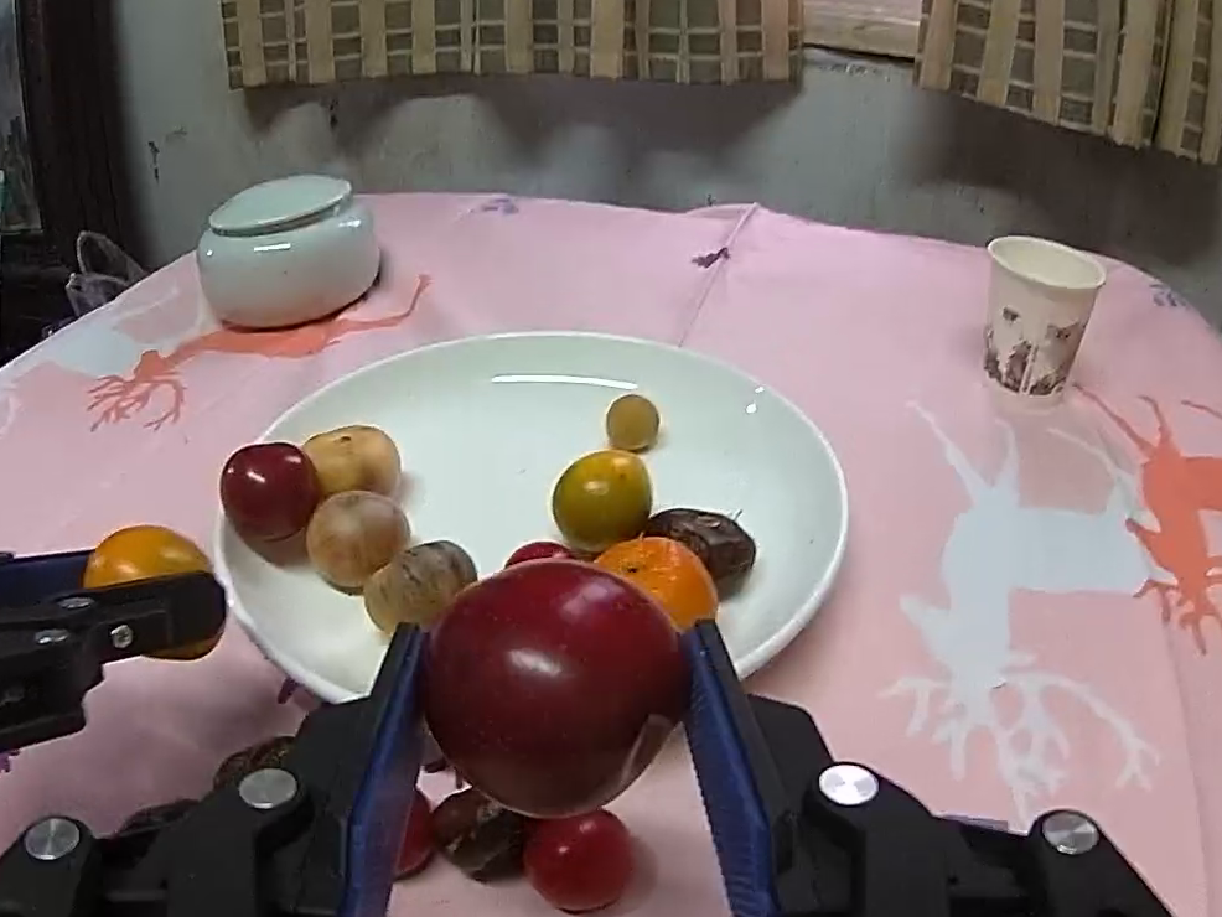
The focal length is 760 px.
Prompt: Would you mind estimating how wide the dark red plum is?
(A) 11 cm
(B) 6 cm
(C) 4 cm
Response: C

